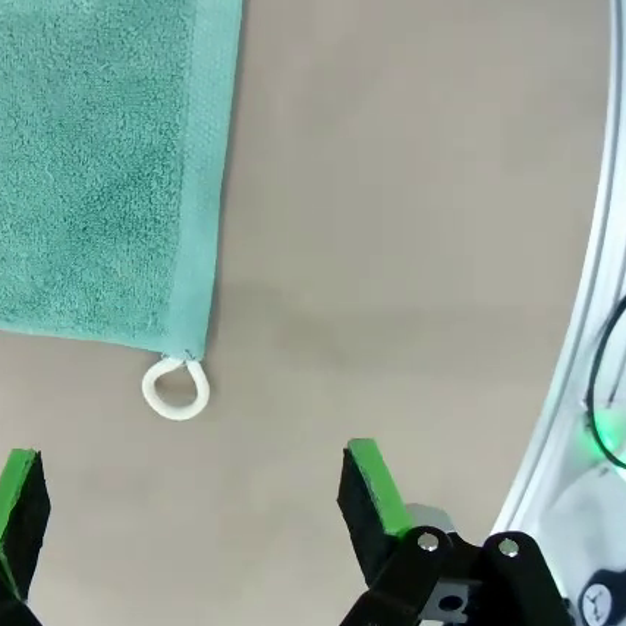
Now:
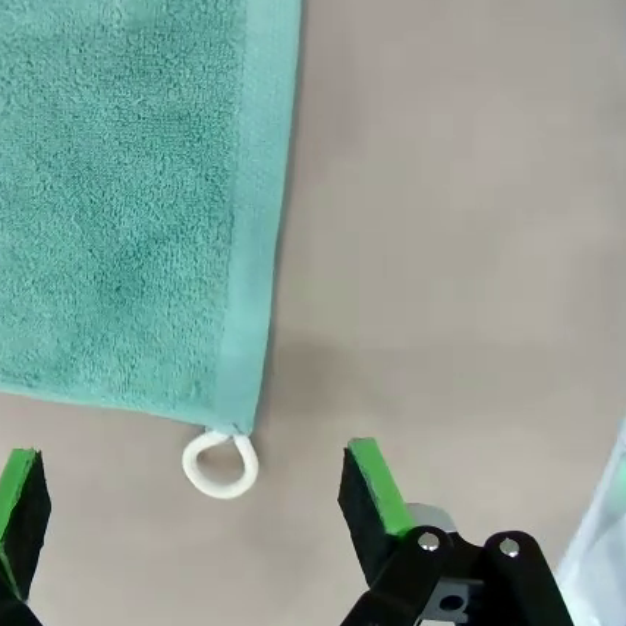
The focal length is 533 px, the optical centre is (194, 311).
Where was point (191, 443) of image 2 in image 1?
[149, 369]
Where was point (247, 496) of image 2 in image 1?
[200, 419]
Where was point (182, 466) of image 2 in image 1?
[141, 391]
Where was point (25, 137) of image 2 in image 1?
[7, 99]
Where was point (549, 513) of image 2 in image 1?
[487, 449]
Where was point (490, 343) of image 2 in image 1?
[417, 280]
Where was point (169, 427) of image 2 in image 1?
[129, 354]
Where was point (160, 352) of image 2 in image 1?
[121, 285]
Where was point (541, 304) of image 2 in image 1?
[465, 245]
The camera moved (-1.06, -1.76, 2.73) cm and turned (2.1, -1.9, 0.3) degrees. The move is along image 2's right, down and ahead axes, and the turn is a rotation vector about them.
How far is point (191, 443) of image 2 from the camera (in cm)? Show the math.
Match in image 1: (149, 369)
Lens distortion: small
Without the rotation = (149, 369) rotated by (-2.1, 1.9, -0.3) degrees = (167, 389)
Disparity in y = 389 − 443 = -54 px
Pixels from centre = 389 − 311 = 78 px
Depth = (focal length × move down − pixels from centre × move ahead) / disparity = (533 × (-1.76) − 78 × 2.73) / (-54) = (-938.08 − 212.94) / (-54) = -1151.02 / (-54) = 21.3 cm
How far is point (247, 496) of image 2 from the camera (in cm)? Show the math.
Match in image 1: (200, 419)
Lens distortion: too large to triangulate
Depth by eye ≈ 21.2 cm
